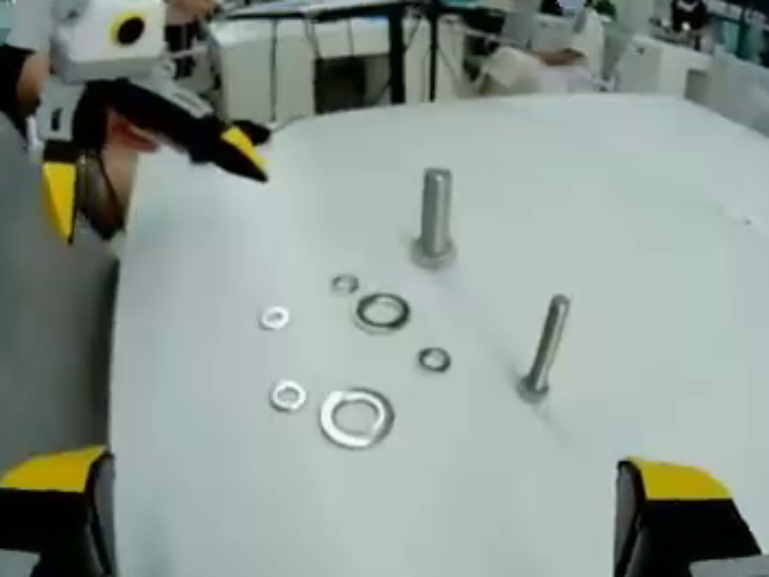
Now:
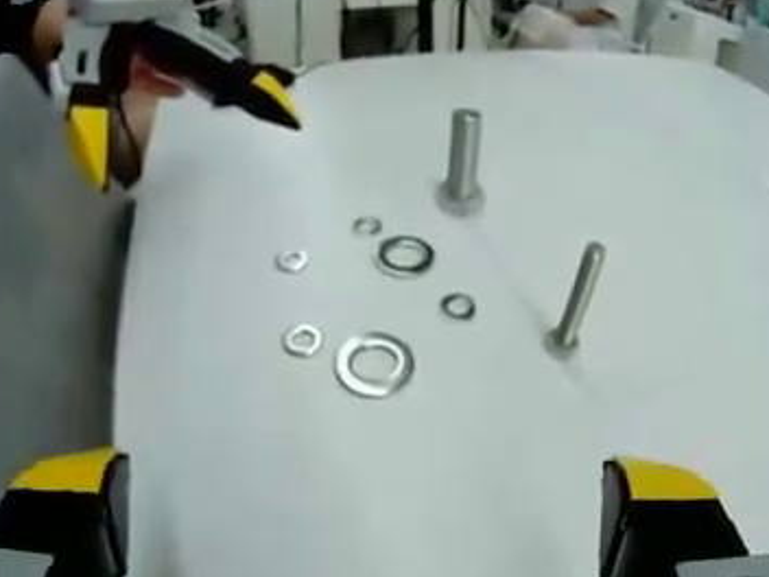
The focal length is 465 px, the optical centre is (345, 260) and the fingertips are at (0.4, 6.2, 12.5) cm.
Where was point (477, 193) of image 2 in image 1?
[449, 248]
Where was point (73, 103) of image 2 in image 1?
[46, 159]
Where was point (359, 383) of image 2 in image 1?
[343, 435]
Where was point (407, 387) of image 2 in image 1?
[388, 438]
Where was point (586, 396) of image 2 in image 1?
[559, 437]
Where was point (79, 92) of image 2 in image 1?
[52, 149]
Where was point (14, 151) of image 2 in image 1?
[1, 208]
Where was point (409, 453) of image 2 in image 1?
[392, 500]
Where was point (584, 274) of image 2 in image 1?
[551, 325]
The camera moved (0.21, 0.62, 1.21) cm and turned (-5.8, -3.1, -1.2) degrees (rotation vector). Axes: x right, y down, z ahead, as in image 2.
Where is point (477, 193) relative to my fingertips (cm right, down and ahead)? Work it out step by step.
In image 1: (449, 248)
Lens distortion: too large to triangulate
Estimated depth ≈ 29.9 cm
Right of the camera ≈ 8.8 cm
Down from the camera ≈ -4.5 cm
Offset = (right, down, depth) - fingertips = (8.8, -4.5, 29.9) - (0.4, 6.2, 12.5) = (8.4, -10.7, 17.4) cm
Between the fingers? no
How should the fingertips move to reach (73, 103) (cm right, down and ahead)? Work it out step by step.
In image 1: (46, 159)
Lens distortion: too large to triangulate
Estimated depth ≈ 21.4 cm
Right of the camera ≈ -15.0 cm
Down from the camera ≈ -8.7 cm
Offset = (right, down, depth) - fingertips = (-15.0, -8.7, 21.4) - (0.4, 6.2, 12.5) = (-15.4, -14.9, 8.9) cm
Between the fingers? no
